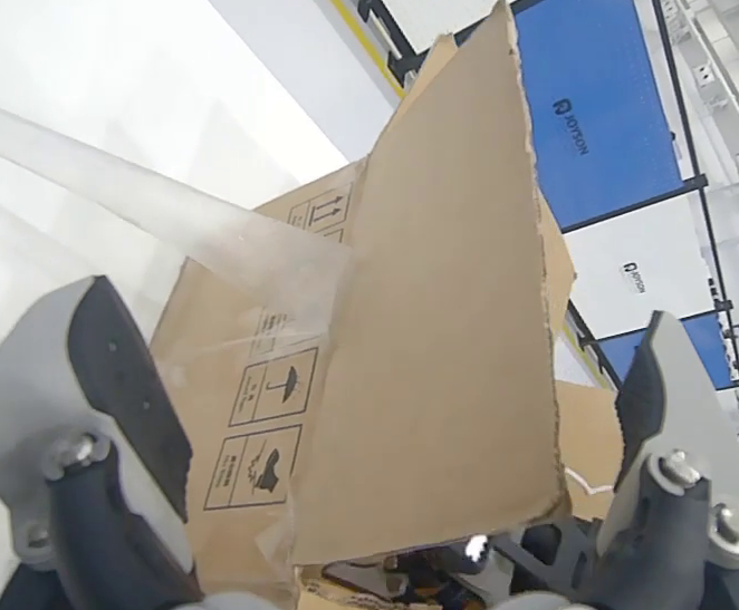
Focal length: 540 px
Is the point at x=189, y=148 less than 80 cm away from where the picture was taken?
Yes
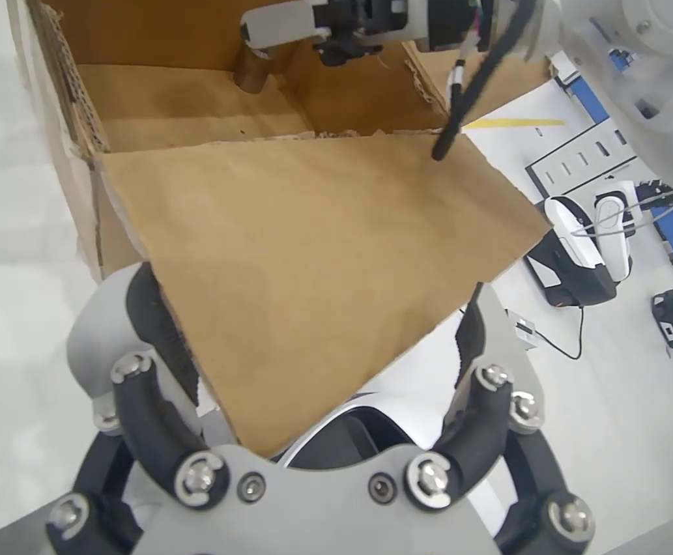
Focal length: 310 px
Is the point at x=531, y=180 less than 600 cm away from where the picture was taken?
Yes
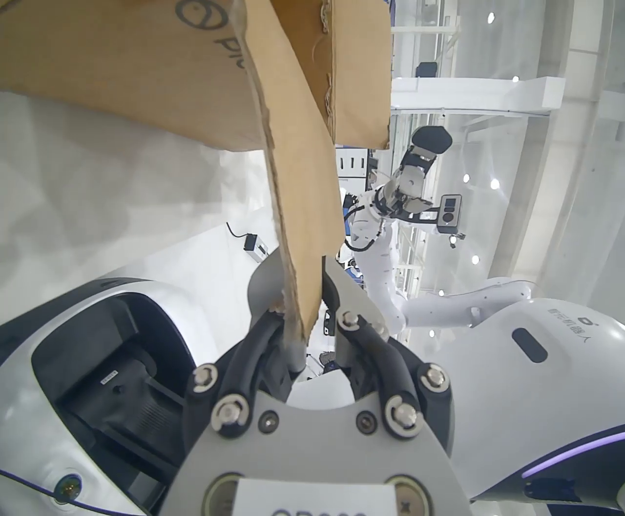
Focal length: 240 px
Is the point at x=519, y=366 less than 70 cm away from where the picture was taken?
Yes
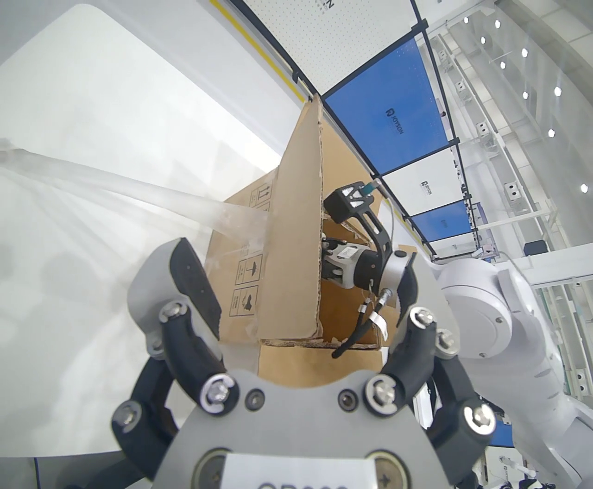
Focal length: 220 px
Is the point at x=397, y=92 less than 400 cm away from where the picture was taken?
Yes
